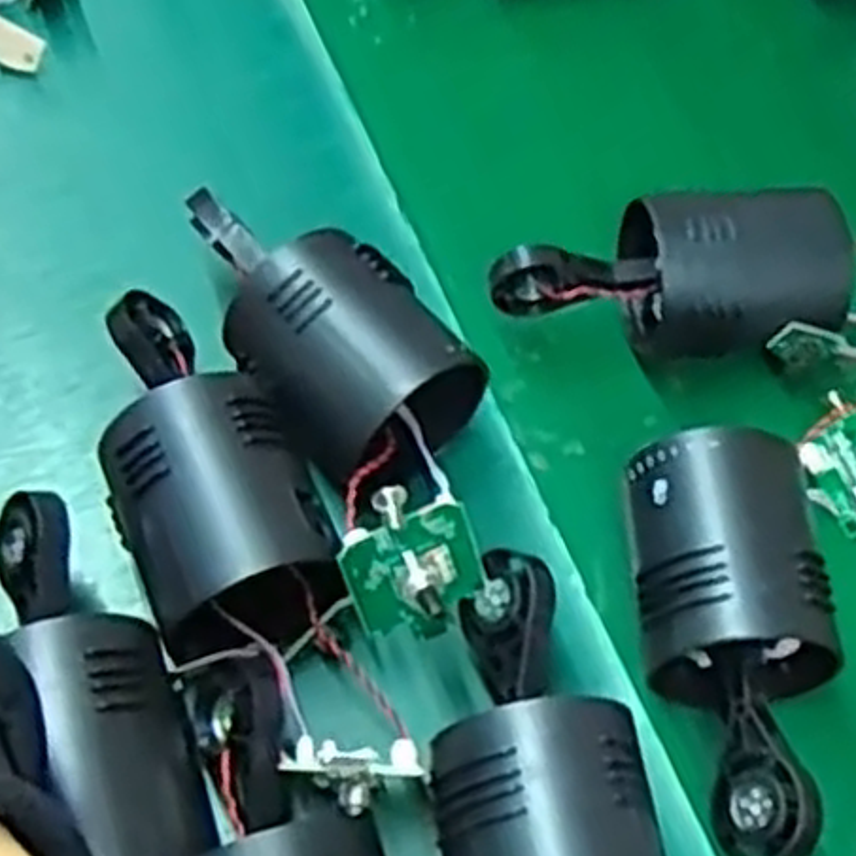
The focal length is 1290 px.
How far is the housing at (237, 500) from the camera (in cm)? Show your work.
Edge pixels: (131, 291), (279, 650)
Physical size ≈ 11.2 cm
Size in pixels = √((279 − 131)² + (650 − 291)²) = 388 px
Distance = focal length × physical size ÷ size in pixels = 1290 × 11.2 ÷ 388 = 37.2 cm
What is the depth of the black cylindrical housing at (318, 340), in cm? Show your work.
Edge pixels: (197, 191), (434, 455)
Physical size ≈ 11.3 cm
Size in pixels = √((434 − 197)² + (455 − 191)²) = 355 px
Distance = focal length × physical size ÷ size in pixels = 1290 × 11.3 ÷ 355 = 41.1 cm
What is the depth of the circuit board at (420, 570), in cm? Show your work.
Edge pixels: (391, 486), (391, 633)
Physical size ≈ 3.9 cm
Size in pixels = 633 − 486 = 147 px
Distance = focal length × physical size ÷ size in pixels = 1290 × 3.9 ÷ 147 = 34.2 cm
